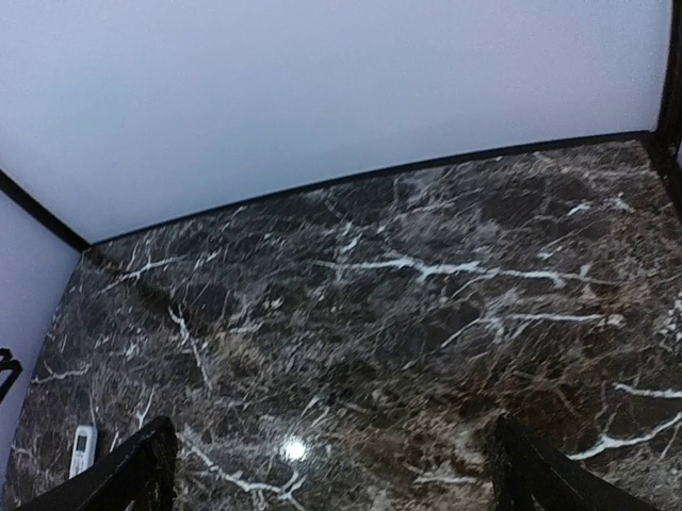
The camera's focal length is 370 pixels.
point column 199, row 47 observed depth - 367 mm
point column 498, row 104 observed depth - 373 mm
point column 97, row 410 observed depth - 443 mm
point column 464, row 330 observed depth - 304 mm
